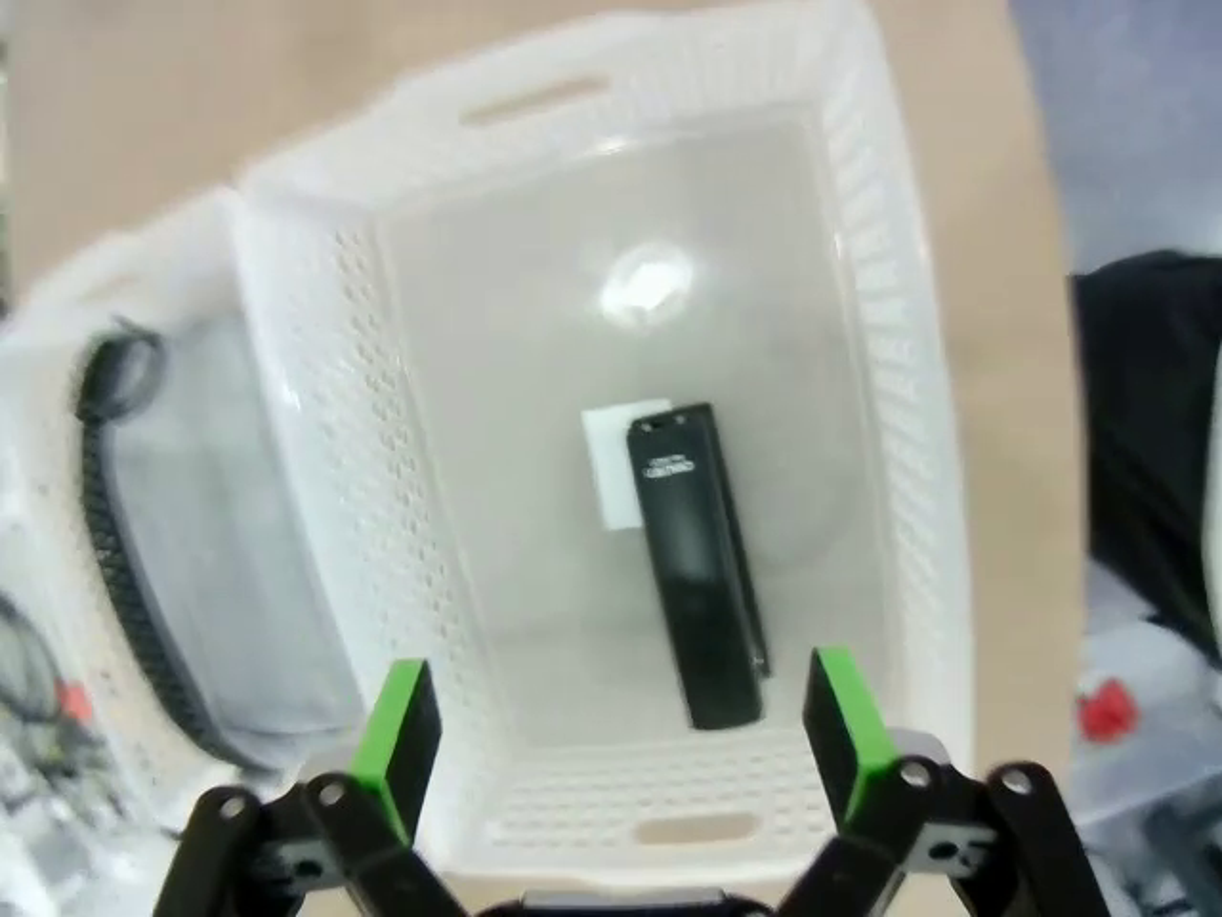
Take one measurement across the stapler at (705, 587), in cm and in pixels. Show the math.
Actual size ≈ 11.5 cm
Endpoints: (666, 414), (737, 727)
Size in the image = √((737 − 666)² + (727 − 414)²) = 321 px
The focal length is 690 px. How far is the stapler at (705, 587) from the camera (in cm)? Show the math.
Depth = focal length × actual size ÷ size in the image = 690 × 11.5 ÷ 321 = 24.7 cm
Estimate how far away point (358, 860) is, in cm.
7.7
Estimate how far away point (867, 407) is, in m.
0.254
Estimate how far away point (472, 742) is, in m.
0.288
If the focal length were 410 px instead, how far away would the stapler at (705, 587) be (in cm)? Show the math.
Depth = focal length × actual size ÷ size in the image = 410 × 11.5 ÷ 321 = 14.7 cm
